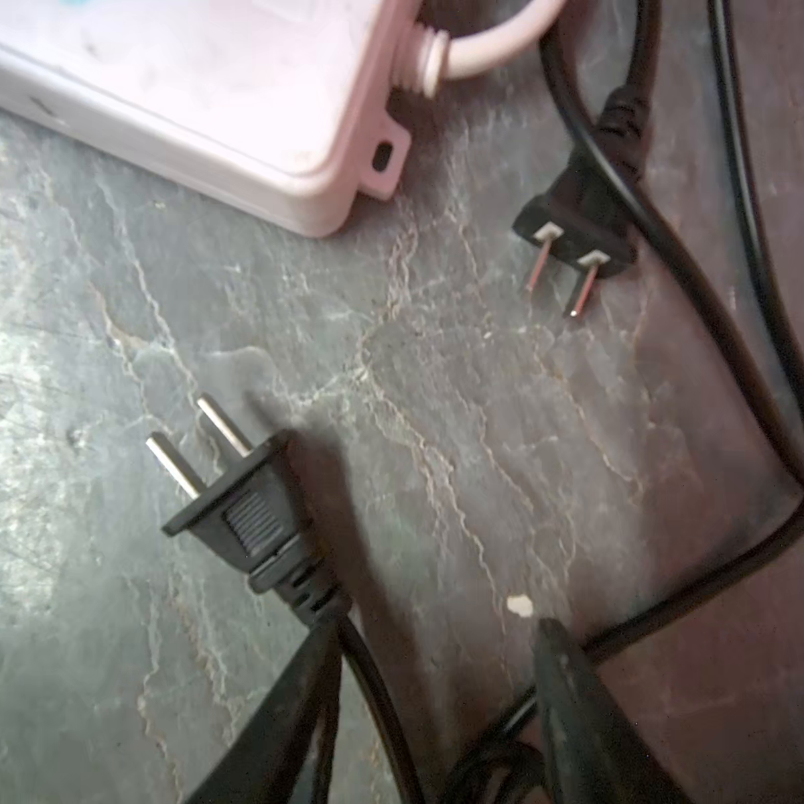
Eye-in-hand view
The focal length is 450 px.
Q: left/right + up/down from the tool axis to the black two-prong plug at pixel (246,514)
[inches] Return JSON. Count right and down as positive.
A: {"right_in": -1.6, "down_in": -1.0}
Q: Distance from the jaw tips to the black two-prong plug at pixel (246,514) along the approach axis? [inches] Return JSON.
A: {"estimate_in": 0.5}
